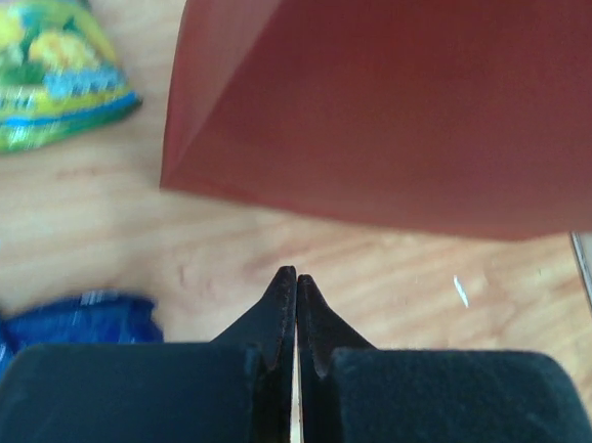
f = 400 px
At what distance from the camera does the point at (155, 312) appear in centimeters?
22.9 cm
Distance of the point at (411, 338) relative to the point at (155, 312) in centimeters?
18.7 cm
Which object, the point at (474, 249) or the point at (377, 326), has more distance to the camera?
The point at (474, 249)
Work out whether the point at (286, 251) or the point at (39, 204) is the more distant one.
The point at (286, 251)
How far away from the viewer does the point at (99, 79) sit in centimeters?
21.2 cm
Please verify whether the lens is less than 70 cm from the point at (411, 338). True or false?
True
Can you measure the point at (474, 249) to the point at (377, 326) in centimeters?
12.4 cm
